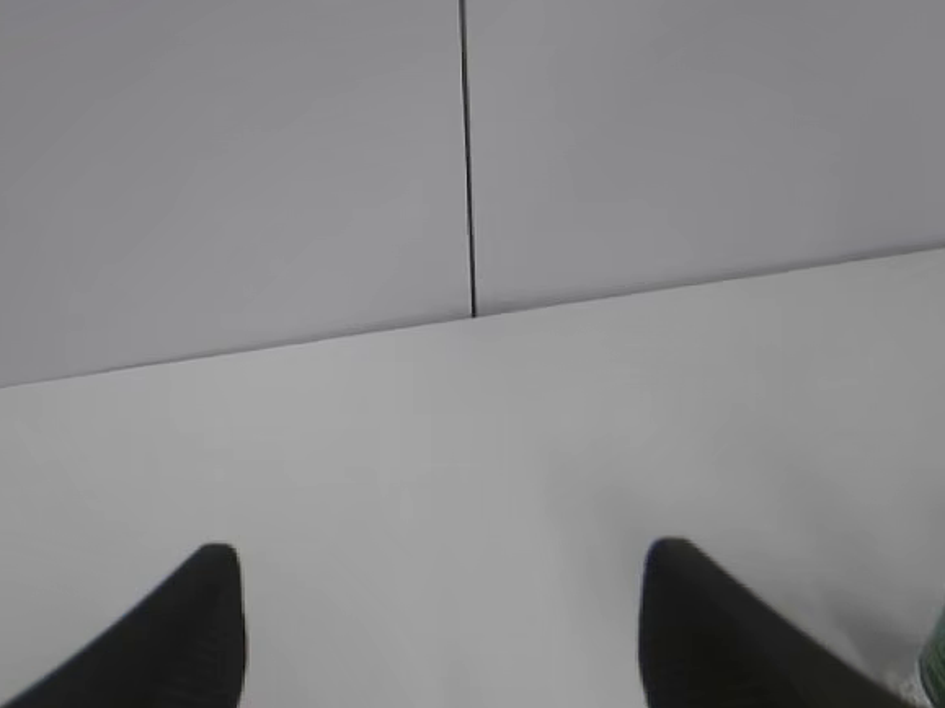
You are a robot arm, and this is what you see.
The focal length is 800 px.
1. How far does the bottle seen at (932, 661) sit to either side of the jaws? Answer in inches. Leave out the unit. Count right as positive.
+7.6
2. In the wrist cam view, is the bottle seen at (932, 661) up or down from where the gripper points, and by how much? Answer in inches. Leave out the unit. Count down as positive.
+5.7
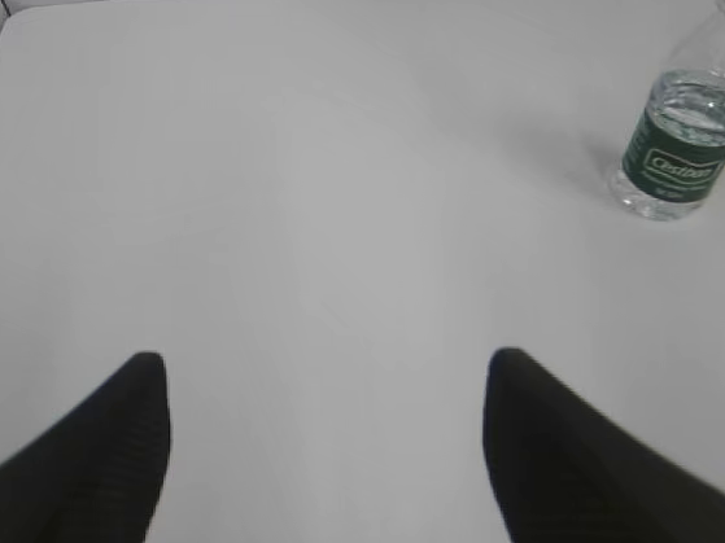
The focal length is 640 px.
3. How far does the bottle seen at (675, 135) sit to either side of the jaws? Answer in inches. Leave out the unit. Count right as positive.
+8.8
